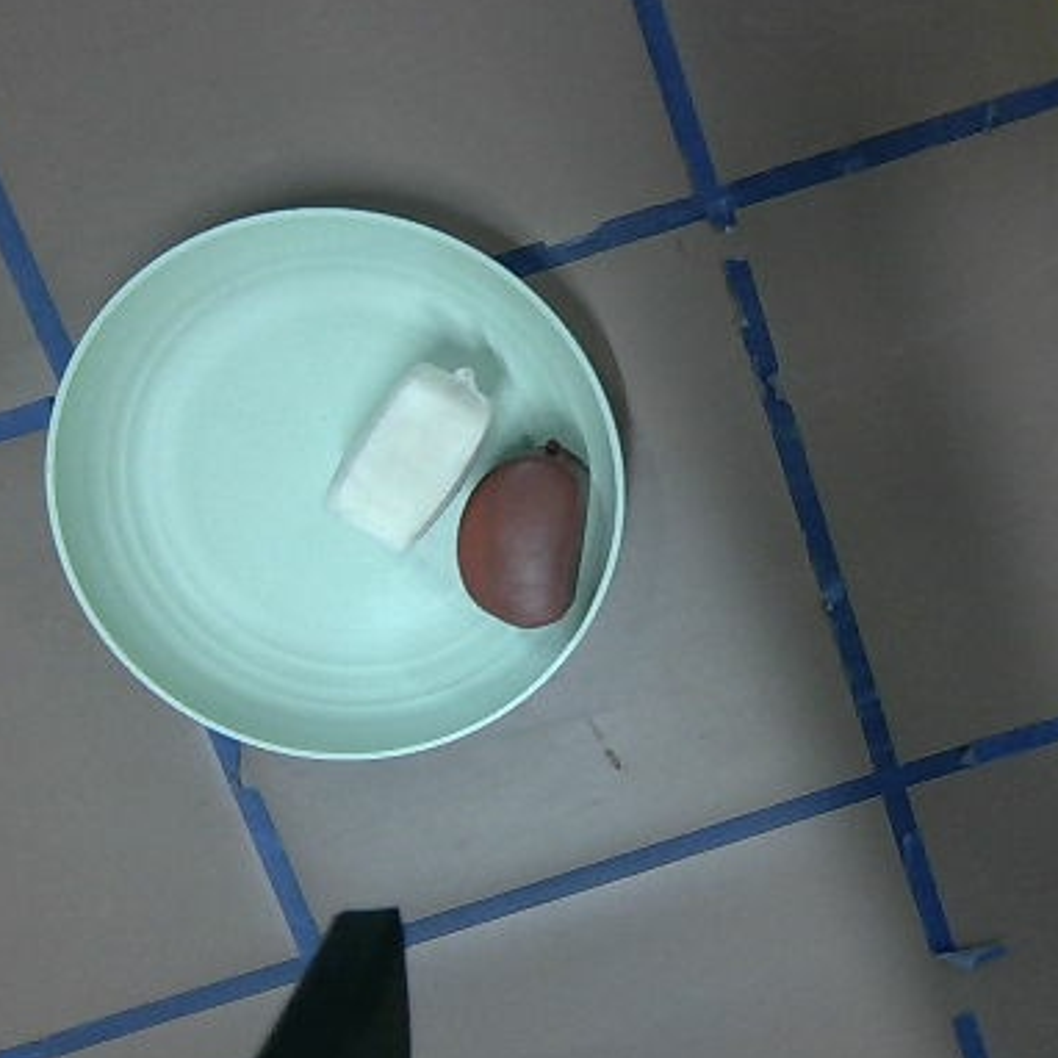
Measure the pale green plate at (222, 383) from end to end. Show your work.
Physical span ≈ 20.0 cm
Opposite edges: (48, 484), (621, 484)
Span in the image = 621 − 48 = 573 px
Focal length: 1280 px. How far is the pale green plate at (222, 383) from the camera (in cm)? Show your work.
Distance = focal length × physical span ÷ span in the image = 1280 × 20.0 ÷ 573 = 44.7 cm
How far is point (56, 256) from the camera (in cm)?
45.3
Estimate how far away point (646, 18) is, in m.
0.45
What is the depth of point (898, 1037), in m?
0.54
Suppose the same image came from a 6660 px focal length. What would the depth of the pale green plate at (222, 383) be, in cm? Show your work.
Distance = focal length × physical span ÷ span in the image = 6660 × 20.0 ÷ 573 = 232.5 cm
